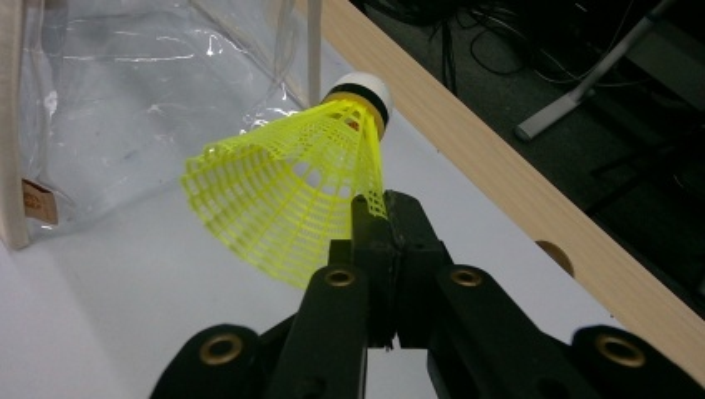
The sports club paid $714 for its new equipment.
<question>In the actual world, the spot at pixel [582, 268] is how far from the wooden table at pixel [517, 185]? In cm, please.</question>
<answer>~9.8 cm</answer>
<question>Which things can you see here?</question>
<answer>Shuttlecock, clear bag, gripper, table, cables</answer>
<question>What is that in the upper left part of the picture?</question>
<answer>It is a clear plastic bag with beige trim.</answer>
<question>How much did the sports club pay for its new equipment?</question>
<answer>The sports club paid $714 for its new equipment.</answer>
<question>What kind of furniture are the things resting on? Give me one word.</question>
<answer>Table</answer>
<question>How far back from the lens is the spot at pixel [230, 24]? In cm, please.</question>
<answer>Roughly 37.6 cm from the viewpoint.</answer>
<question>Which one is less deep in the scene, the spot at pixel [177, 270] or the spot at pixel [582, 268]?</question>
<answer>I'd say the spot at pixel [177, 270].</answer>
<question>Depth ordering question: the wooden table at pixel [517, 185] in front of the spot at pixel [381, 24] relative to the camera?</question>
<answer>yes</answer>
